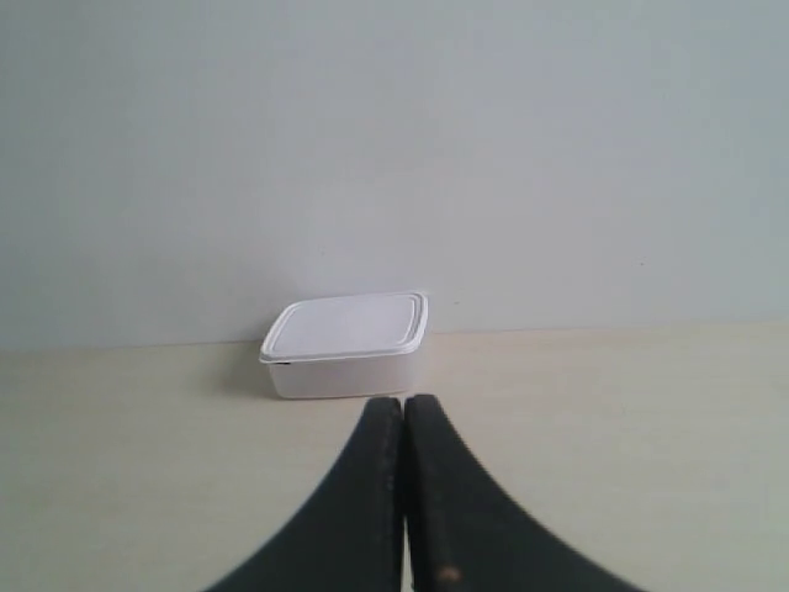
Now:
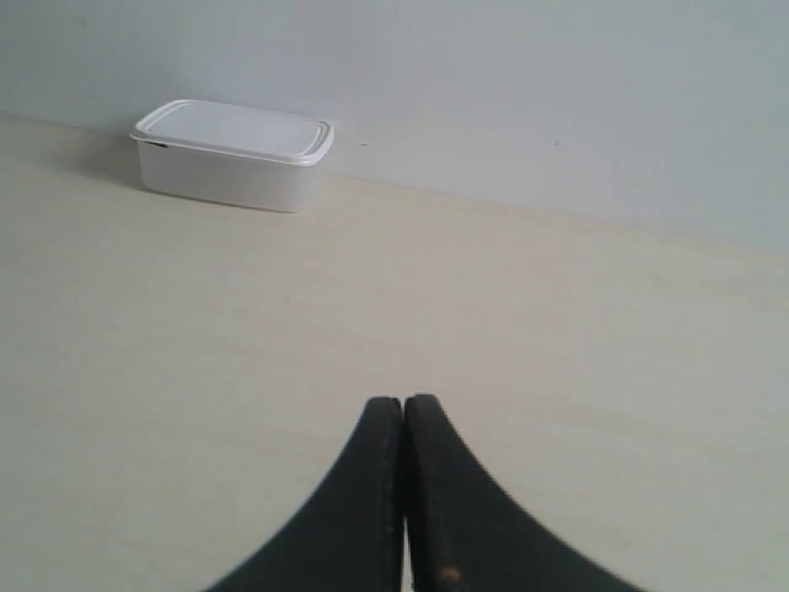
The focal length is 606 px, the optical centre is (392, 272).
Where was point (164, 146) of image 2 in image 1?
[288, 363]
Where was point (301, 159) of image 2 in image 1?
[404, 348]
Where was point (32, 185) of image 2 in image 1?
[190, 419]
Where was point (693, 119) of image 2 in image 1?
[776, 214]
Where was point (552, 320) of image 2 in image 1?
[683, 470]
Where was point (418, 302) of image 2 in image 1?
[544, 477]
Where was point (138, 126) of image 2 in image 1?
[264, 348]
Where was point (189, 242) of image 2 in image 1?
[326, 451]
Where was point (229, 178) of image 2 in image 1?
[347, 376]
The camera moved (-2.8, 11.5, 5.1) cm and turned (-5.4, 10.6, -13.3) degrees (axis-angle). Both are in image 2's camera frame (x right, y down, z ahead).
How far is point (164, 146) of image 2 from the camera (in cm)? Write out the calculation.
In image 1: (288, 363)
Lens distortion: small
Without the rotation = (288, 363) rotated by (5.4, -10.6, 13.3) degrees = (157, 268)
Shift in y = 268 - 146 = 122 px
Pixels from centre = 268 - 272 = -4 px
Depth = (focal length · move down - pixels from centre · move ahead) / shift = (606 · 11.5 - (-4) · 5.1) / 122 = (6969 - (-20.4)) / 122 = 6989.4 / 122 = 57.3 cm
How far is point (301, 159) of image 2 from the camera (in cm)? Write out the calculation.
In image 1: (404, 348)
Lens distortion: small
Without the rotation = (404, 348) rotated by (5.4, -10.6, 13.3) degrees = (281, 279)
Shift in y = 279 - 159 = 120 px
Pixels from centre = 279 - 272 = 7 px
Depth = (focal length · move down - pixels from centre · move ahead) / shift = (606 · 11.5 - 7 · 5.1) / 120 = (6969 - 35.7) / 120 = 6933.3 / 120 = 57.8 cm
